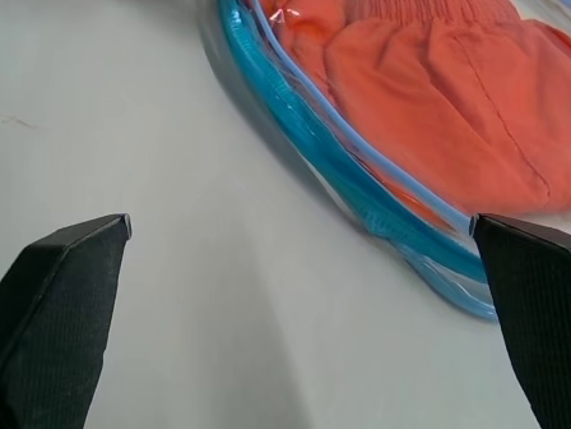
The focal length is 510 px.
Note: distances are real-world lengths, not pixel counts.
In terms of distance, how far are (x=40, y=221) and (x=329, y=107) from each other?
125mm

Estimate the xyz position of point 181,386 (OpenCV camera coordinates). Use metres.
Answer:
(-0.028, 0.047, 0.139)

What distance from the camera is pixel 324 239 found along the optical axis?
18.6cm

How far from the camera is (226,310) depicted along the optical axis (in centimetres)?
15.7

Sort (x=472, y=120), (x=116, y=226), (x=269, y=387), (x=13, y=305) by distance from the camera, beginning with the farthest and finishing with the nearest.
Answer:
(x=472, y=120)
(x=269, y=387)
(x=116, y=226)
(x=13, y=305)

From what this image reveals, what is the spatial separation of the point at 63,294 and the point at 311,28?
0.757 ft

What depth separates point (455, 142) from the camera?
0.23m

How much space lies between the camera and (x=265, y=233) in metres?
0.18

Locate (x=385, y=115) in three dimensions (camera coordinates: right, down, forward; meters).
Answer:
(0.046, -0.046, 0.233)

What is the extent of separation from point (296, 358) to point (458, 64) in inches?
7.11

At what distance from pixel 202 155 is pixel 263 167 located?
25 millimetres

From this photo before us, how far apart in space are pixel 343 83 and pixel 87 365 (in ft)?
0.63

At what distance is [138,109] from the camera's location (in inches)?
8.24

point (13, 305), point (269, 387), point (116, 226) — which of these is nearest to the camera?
point (13, 305)

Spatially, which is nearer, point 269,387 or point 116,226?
point 116,226

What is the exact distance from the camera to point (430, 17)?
280 mm

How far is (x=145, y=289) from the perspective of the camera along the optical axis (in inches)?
6.09

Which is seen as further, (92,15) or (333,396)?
(92,15)

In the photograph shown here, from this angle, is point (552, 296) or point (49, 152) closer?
point (552, 296)

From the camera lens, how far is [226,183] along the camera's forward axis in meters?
0.19

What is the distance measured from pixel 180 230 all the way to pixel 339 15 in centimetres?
17.0

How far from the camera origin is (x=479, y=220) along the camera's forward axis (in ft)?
0.34

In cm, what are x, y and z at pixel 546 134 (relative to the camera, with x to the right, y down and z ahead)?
(12.5, -3.8, 24.5)
